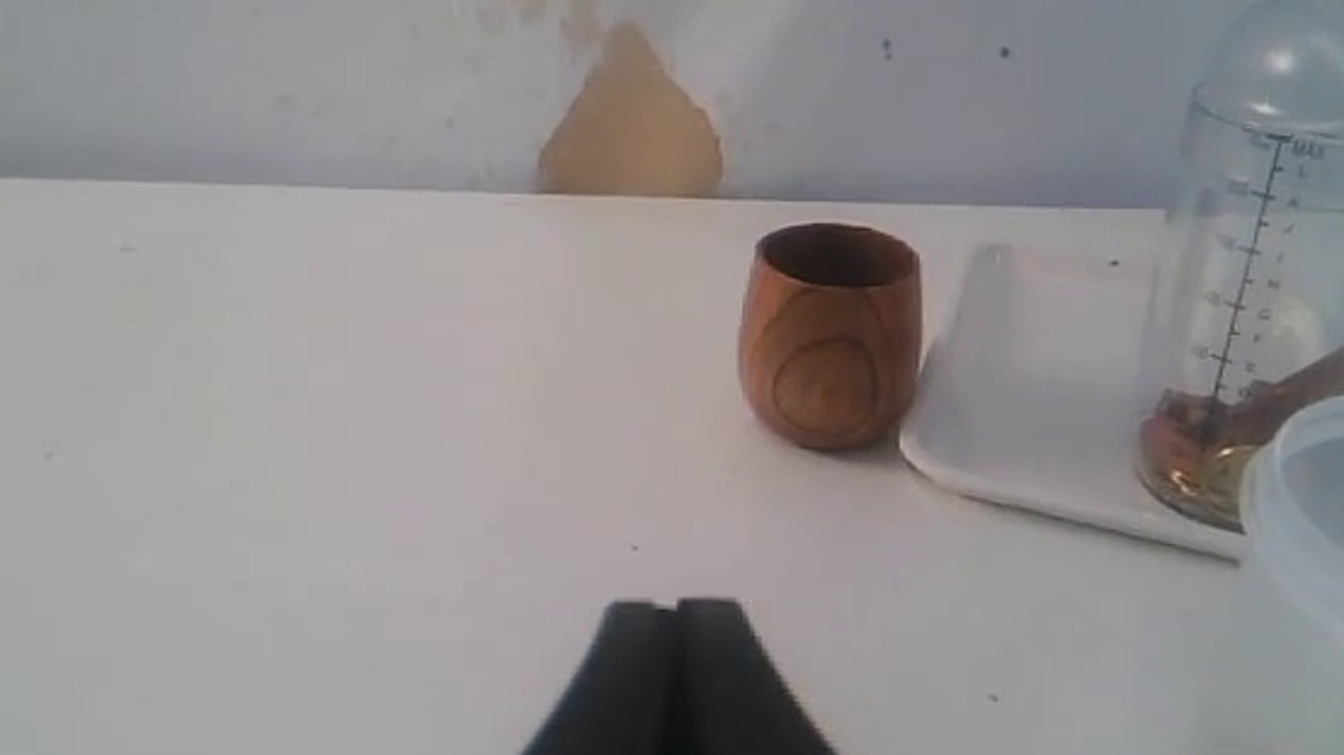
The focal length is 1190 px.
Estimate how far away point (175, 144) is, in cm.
63.6
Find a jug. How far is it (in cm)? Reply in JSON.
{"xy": [1313, 722], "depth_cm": 20.8}
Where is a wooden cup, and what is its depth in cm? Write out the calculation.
Position in the image: (828, 331)
Edge pixels: (741, 338), (920, 338)
Span in pixels = 920 − 741 = 179 px
Real span ≈ 6.1 cm
Depth = focal length × real span / span in pixels = 1190 × 6.1 / 179 = 40.6 cm
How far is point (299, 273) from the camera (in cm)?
54.0
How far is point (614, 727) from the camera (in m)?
0.089
